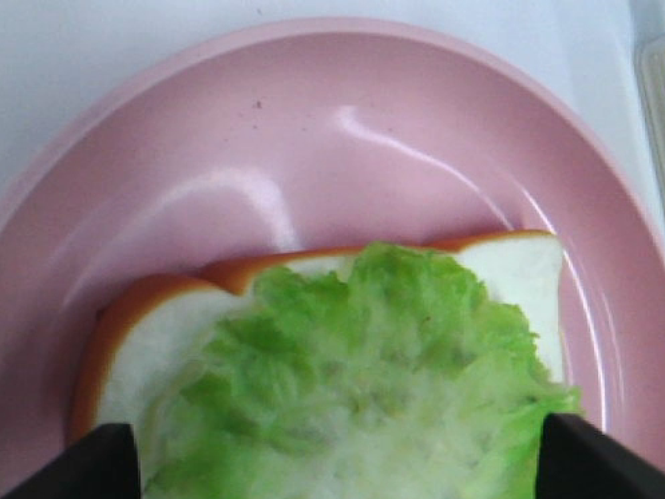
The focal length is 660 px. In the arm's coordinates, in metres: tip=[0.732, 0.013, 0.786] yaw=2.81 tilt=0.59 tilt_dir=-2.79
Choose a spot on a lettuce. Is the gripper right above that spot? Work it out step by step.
Lettuce: at (351, 468)
Spot straight below the gripper: (274, 434)
Gap right in the image ≈ 0.020 m
Gap up in the image ≈ -0.009 m
Image right, in the arm's axes = (cos(yaw), sin(yaw)) = (cos(2.81), sin(2.81)) = (-0.946, 0.326)
Image up, in the arm's axes = (-sin(yaw), cos(yaw)) = (-0.326, -0.946)
Move = gap right × image right + gap up × image up = 0.020 × (-0.946, 0.326) + (-0.009) × (-0.326, -0.946) = (-0.016, 0.015) m
New position = tip + move = (0.732, 0.013) + (-0.016, 0.015) = (0.716, 0.028) m
Distance to move = √((-0.016)² + 0.015²) = 0.022 m
Lined up (within 0.02 m)? 0.022 ≥ 0.02, so no
